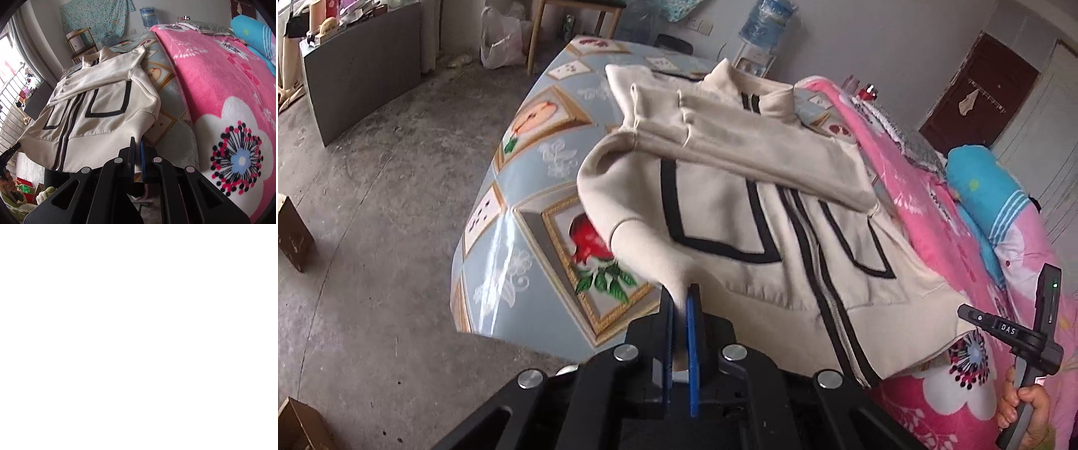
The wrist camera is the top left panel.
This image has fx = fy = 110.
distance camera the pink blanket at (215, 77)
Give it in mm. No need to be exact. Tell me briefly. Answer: Roughly 201 millimeters.
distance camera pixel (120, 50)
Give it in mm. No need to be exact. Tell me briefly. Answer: Roughly 518 millimeters.
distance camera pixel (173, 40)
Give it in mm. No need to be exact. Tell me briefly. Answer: Roughly 385 millimeters.
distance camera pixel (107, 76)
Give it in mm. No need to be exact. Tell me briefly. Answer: Roughly 331 millimeters.
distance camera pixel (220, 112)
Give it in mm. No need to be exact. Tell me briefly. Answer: Roughly 163 millimeters.
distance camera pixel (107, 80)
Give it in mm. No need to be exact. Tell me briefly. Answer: Roughly 317 millimeters.
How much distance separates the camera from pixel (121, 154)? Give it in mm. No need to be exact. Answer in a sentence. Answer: Its depth is about 90 millimeters.
